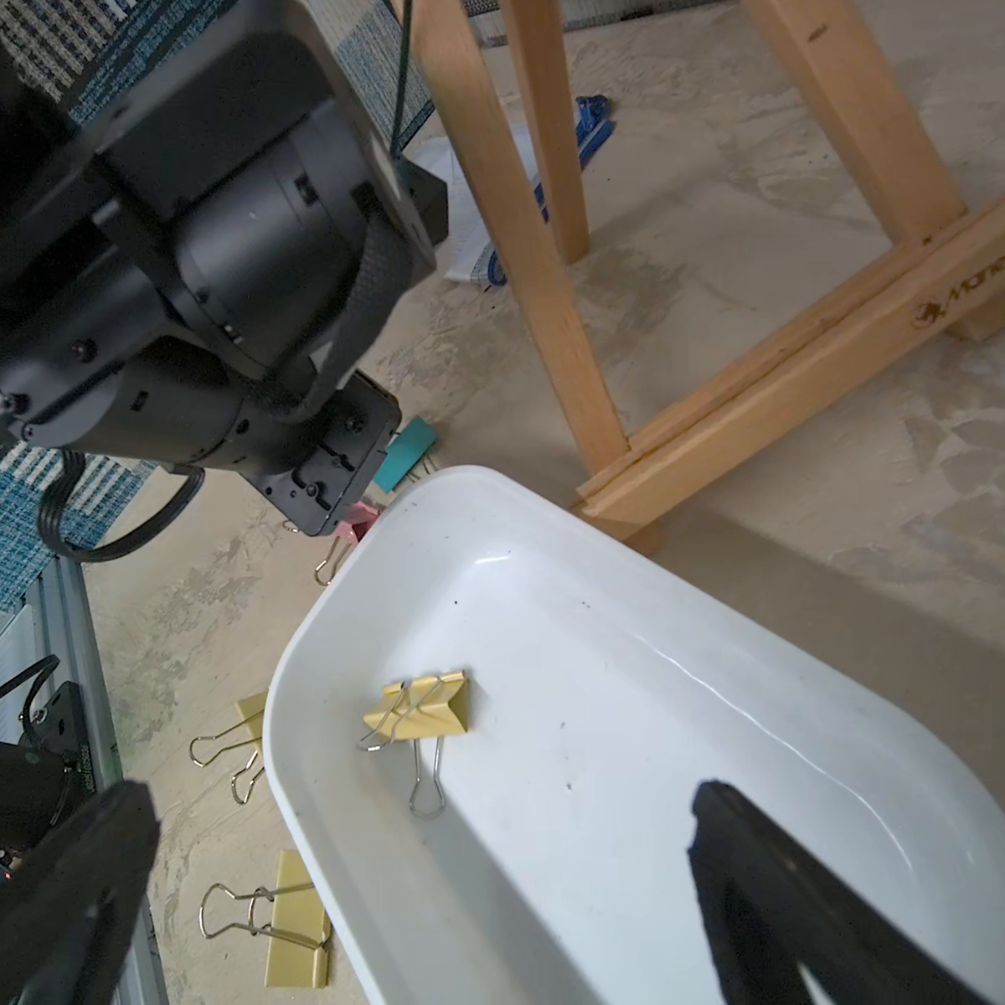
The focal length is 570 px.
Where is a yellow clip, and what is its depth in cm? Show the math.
Location: (426, 713)
Opposite edges: (365, 715), (467, 701)
Span in the image = √((467 - 365)² + (715 - 701)²) = 103 px
True span ≈ 5.3 cm
Depth = focal length × true span / span in the image = 570 × 5.3 / 103 = 29.3 cm
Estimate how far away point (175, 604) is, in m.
0.482
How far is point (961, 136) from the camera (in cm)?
27.2
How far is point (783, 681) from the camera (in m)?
0.178
